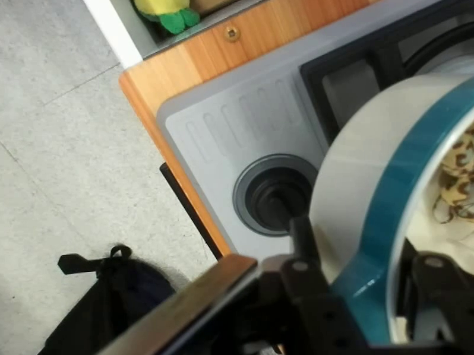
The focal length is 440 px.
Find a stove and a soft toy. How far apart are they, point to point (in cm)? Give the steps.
Stove: at (252, 127), depth ≈ 21.1 cm
Soft toy: at (164, 11), depth ≈ 24.0 cm
Offset across the image ≈ 8.5 cm
Depth offset = 24.0 - 21.1 = 2.9 cm
Total distance = √(offset across the image² + depth offset²) = √(8.5² + 2.9²) = 9.0 cm
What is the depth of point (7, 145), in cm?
71.7
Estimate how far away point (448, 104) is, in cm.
13.8
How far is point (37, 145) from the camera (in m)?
0.722
